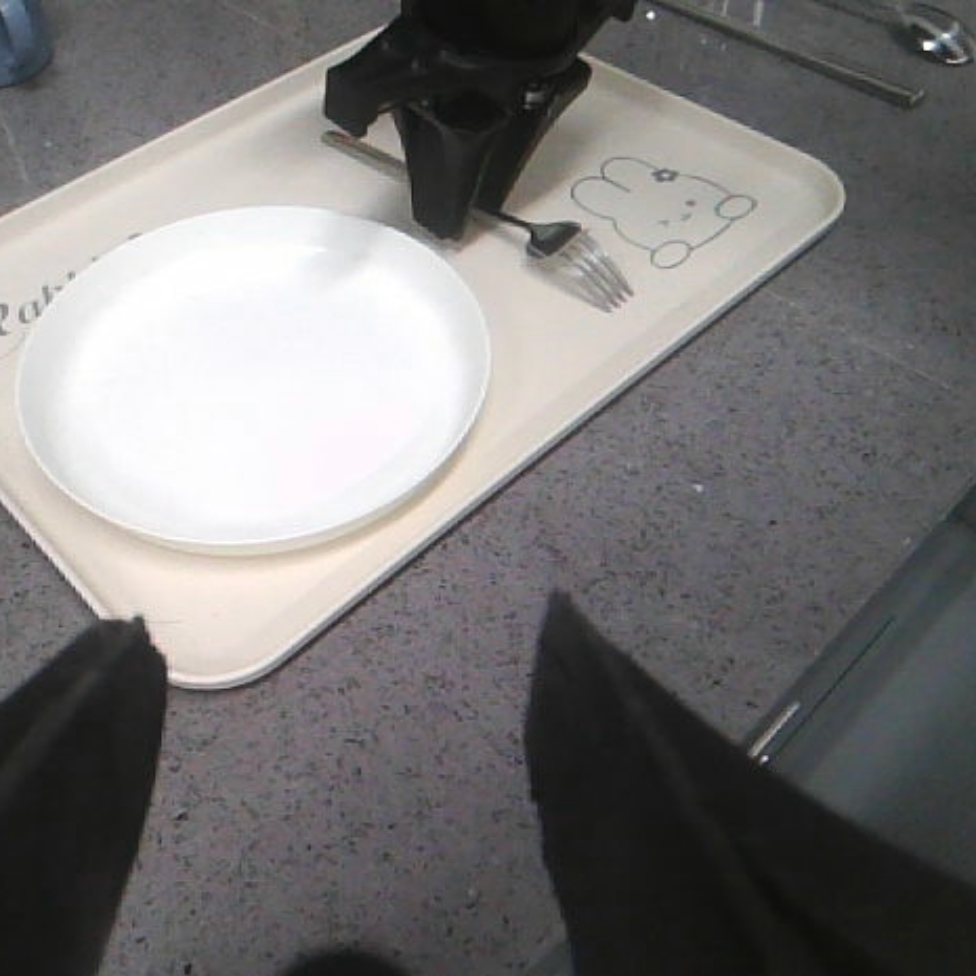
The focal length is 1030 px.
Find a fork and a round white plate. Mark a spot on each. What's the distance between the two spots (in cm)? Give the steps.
Fork: pixel (561, 242), depth ~ 44.9 cm
Round white plate: pixel (252, 376), depth ~ 41.5 cm
Gap across the image ~ 14.5 cm
Depth gap = 44.9 - 41.5 = 3.4 cm
Total distance = sqrt(gap across the image**2 + depth gap**2) = sqrt(14.5**2 + 3.4**2) = 14.9 cm
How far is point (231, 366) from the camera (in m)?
0.420
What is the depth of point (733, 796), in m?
0.082
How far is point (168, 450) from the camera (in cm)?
39.2
